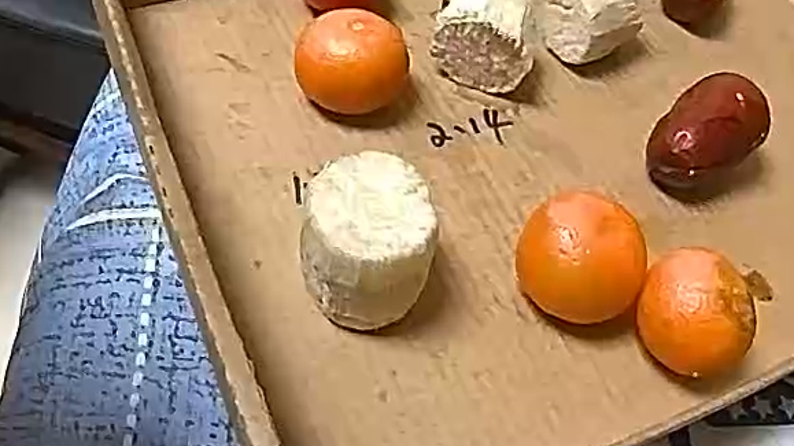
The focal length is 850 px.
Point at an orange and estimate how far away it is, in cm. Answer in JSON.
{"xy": [580, 246], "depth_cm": 19.9}
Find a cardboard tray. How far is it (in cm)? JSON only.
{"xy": [383, 438], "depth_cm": 19.1}
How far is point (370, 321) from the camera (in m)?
0.200
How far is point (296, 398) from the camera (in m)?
0.195
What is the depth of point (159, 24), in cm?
27.0
